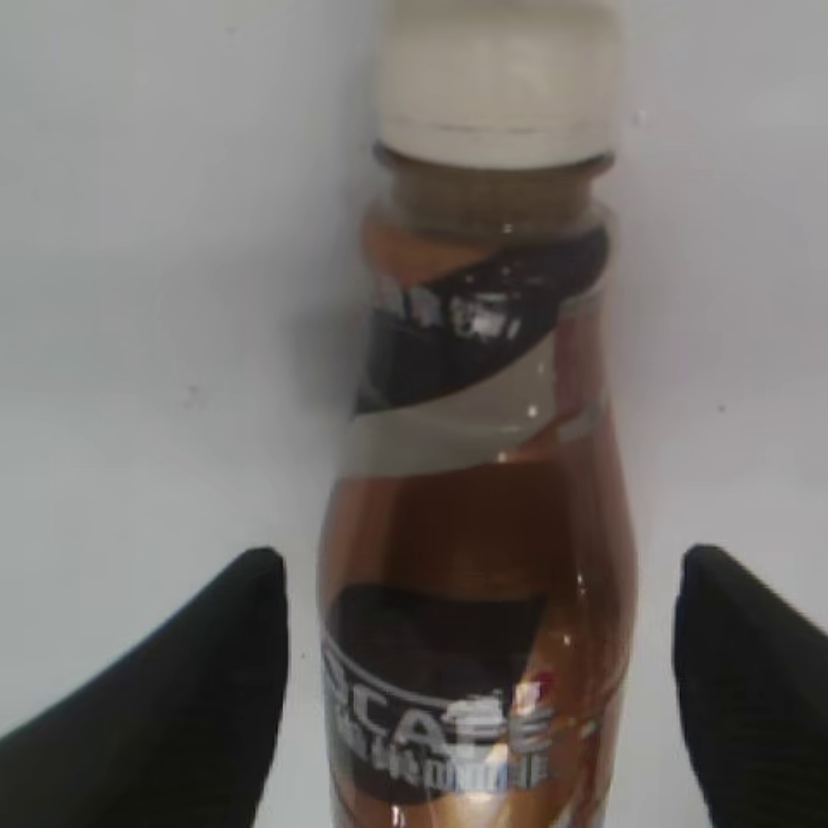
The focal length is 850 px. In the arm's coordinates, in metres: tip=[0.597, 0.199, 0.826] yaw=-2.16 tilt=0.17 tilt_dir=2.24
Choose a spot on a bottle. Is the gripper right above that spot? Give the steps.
Bottle: pixel (478, 578)
Spot straight below the gripper: (482, 601)
Offset right in the picture ≈ -0.001 m
Offset up in the picture ≈ 0.003 m
Picture right, in the arm's axes = (cos(yaw), sin(yaw)) = (cos(-2.16), sin(-2.16)) = (-0.556, -0.831)
Picture up, in the arm's axes = (-sin(yaw), cos(yaw)) = (0.831, -0.556)
Move = offset right × picture right + offset up × picture up = -0.001 × (-0.556, -0.831) + 0.003 × (0.831, -0.556) = (0.003, -0.001) m
Target = tip + move = (0.597, 0.199) + (0.003, -0.001) = (0.600, 0.198) m
Length of the move = √(0.003² + (-0.001)²) = 0.003 m
Lined up (within 0.02 m)? 0.003 < 0.02, so yes
